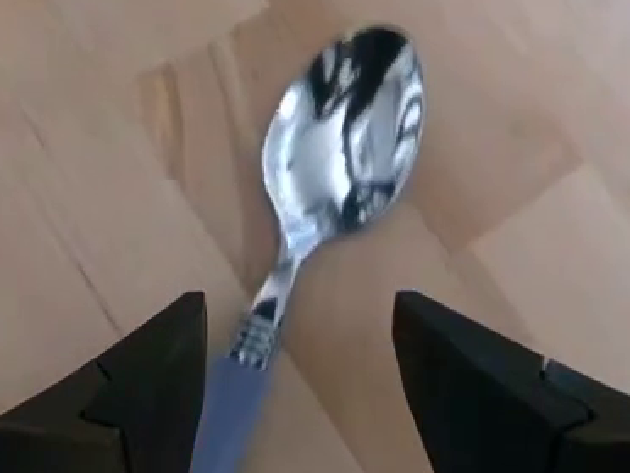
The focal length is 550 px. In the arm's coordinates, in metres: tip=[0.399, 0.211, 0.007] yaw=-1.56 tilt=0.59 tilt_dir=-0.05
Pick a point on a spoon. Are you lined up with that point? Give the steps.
Spoon: at (346, 129)
Where the gripper would land: (300, 315)
Error right in the image ≈ 0.009 m
Error up in the image ≈ 0.040 m
Image right, in the arm's axes = (cos(yaw), sin(yaw)) = (cos(-1.56), sin(-1.56)) = (0.011, -1.000)
Image up, in the arm's axes = (-sin(yaw), cos(yaw)) = (1.000, 0.011)
Move = error right · image right + error up · image up = 0.009 · (0.011, -1.000) + 0.040 · (1.000, 0.011) = (0.040, -0.009) m
Goal = tip + move = (0.399, 0.211) + (0.040, -0.009) = (0.439, 0.202) m
Length of the move = √(0.040² + (-0.009)²) = 0.041 m
Lined up (within 0.02 m)? 0.041 ≥ 0.02, so no
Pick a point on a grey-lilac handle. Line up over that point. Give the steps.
Grey-lilac handle: at (236, 385)
Where the gripper would land: (300, 315)
Error right in the image ≈ -0.015 m
Error up in the image ≈ -0.015 m
Image right, in the arm's axes = (cos(yaw), sin(yaw)) = (cos(-1.56), sin(-1.56)) = (0.011, -1.000)
Image up, in the arm's axes = (-sin(yaw), cos(yaw)) = (1.000, 0.011)
Move = error right · image right + error up · image up = -0.015 · (0.011, -1.000) + (-0.015) · (1.000, 0.011) = (-0.015, 0.015) m
Goal = tip + move = (0.399, 0.211) + (-0.015, 0.015) = (0.384, 0.226) m
Length of the move = √((-0.015)² + 0.015²) = 0.021 m
Lined up to begin with (within 0.02 m)? 0.021 ≥ 0.02, so no
